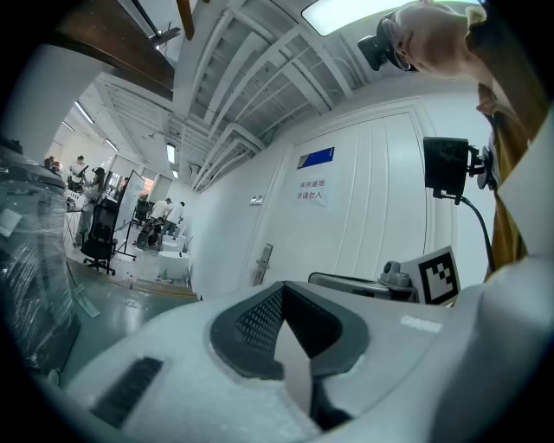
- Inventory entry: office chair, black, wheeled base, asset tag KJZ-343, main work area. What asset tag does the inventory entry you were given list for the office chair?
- The office chair's asset tag is KJZ-343.
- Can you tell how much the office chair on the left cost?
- Can't tell from the photo
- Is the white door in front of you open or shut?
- Shut
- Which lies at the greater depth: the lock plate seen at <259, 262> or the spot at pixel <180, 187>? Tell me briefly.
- I think the spot at pixel <180, 187>.
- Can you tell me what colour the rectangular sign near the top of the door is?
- Blue
